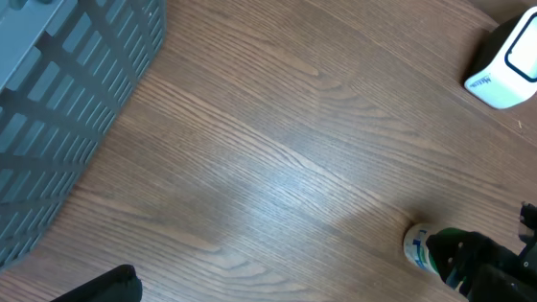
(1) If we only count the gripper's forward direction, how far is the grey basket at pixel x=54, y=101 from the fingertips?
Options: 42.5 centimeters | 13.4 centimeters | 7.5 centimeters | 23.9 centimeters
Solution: 13.4 centimeters
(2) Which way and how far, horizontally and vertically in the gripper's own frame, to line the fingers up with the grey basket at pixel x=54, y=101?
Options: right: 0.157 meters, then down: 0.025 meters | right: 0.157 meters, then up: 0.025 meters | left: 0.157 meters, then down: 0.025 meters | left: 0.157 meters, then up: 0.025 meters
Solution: left: 0.157 meters, then up: 0.025 meters
